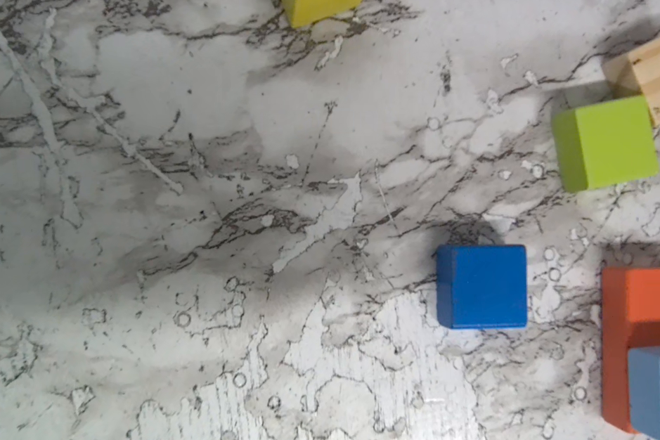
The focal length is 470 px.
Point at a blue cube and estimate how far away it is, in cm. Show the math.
Position in the image: (482, 285)
Endpoints: (436, 287), (526, 287)
Apparent span = 526 - 436 = 90 px
Physical span: about 3.3 cm
Distance from the camera = focal length * physical span / apparent span = 470 * 3.3 / 90 = 17.2 cm
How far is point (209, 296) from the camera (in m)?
0.18
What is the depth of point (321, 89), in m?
0.19
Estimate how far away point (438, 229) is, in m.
0.19
